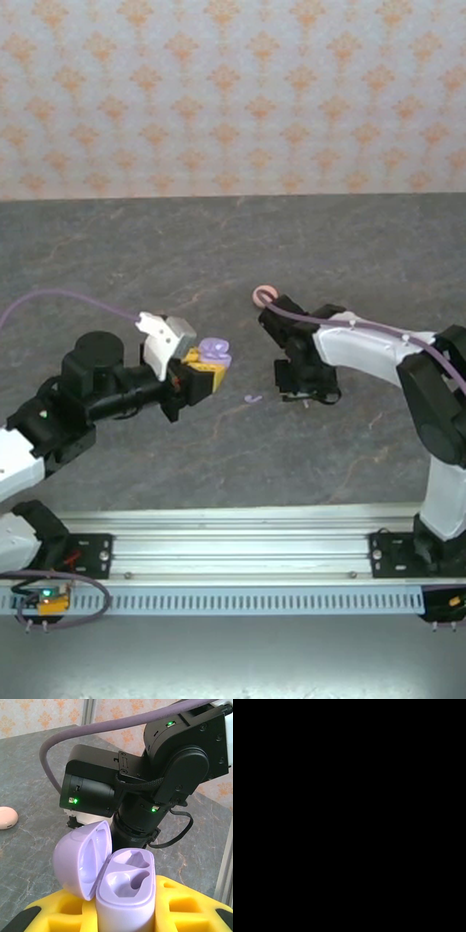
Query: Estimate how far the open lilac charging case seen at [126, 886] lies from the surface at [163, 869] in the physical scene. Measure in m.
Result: Looks like 0.337m.
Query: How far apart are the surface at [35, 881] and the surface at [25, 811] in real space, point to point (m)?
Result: roughly 0.164m
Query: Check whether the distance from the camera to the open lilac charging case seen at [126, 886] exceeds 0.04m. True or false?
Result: True.
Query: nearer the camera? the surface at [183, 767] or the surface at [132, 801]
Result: the surface at [183, 767]
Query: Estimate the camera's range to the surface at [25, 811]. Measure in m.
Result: It's 0.410m away.
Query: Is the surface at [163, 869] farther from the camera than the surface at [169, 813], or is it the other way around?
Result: The surface at [169, 813] is more distant.
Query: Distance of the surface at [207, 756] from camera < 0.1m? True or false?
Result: False.
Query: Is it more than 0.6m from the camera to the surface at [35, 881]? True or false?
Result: False.
